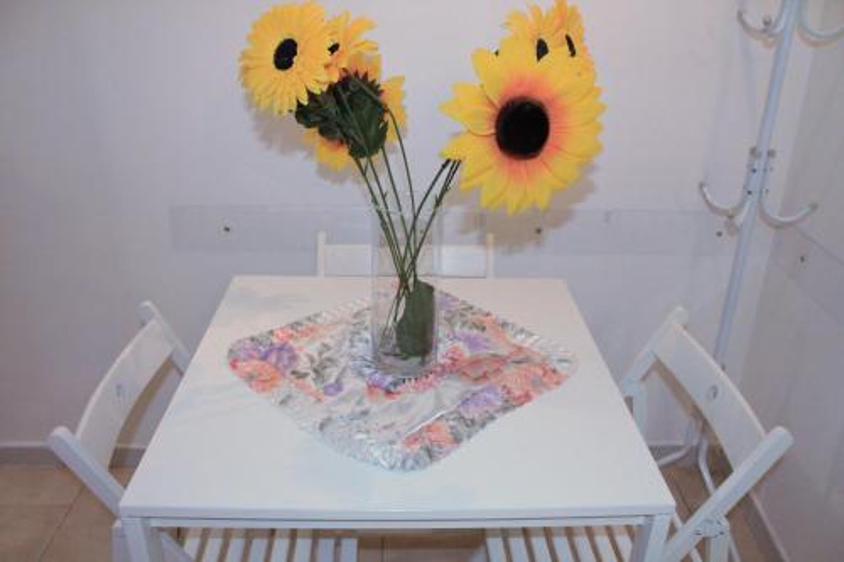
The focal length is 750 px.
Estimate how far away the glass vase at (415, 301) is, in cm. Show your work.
Endpoints: (380, 220), (380, 369)
Real size ≈ 26.3 cm
Apparent size = 369 - 220 = 149 px
Depth = focal length × real size / apparent size = 750 × 26.3 / 149 = 132.4 cm
